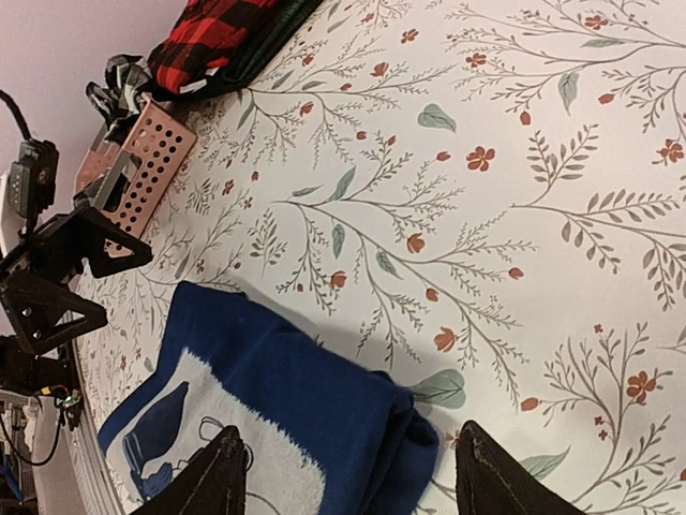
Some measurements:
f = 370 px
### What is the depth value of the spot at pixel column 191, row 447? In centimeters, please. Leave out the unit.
19.0

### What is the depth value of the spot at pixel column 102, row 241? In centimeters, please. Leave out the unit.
27.1

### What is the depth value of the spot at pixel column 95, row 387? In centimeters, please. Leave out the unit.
41.1

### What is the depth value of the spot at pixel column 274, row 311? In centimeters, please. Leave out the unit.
24.4

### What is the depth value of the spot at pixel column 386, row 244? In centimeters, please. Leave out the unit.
20.9

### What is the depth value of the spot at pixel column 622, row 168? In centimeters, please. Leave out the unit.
14.0

